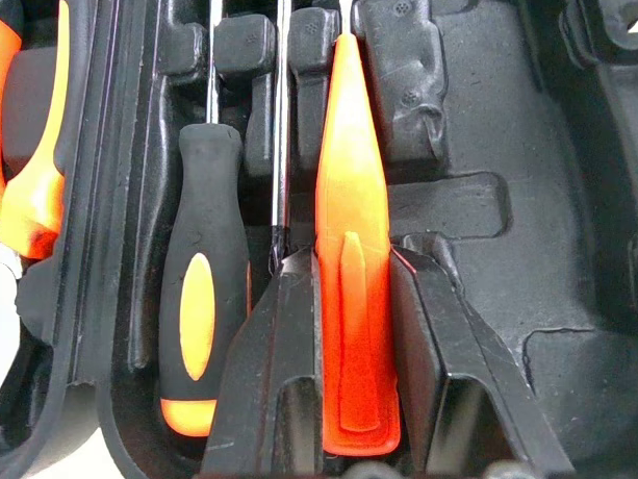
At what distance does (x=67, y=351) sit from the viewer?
0.097 m

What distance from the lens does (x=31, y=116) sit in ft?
0.411

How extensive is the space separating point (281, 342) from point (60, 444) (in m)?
0.077

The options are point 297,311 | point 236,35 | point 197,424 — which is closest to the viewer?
point 297,311

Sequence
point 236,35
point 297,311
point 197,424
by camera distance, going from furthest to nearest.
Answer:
point 236,35 > point 197,424 > point 297,311

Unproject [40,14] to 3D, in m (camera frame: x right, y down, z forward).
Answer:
(-0.097, -0.079, 0.140)

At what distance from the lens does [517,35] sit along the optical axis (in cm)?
11.6

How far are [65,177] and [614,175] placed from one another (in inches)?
5.48

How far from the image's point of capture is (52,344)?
0.097 metres

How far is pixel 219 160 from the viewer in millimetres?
106

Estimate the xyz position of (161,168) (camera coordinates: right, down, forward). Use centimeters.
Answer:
(-4.3, -1.9, 11.1)

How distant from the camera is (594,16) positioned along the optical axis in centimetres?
9.7

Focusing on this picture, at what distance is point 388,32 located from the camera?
0.107 m

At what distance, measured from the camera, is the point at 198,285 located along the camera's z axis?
3.88 inches

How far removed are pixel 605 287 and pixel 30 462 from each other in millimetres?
143

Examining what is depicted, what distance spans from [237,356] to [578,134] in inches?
3.96

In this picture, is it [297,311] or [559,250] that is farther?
[559,250]

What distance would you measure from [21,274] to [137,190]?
4.1 centimetres

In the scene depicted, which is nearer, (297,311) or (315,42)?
(297,311)

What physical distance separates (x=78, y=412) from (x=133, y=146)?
69 millimetres

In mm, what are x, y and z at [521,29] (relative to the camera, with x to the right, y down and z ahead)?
(58, -61, 117)

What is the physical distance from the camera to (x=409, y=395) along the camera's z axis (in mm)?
74

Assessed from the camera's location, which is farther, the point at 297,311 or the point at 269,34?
the point at 269,34
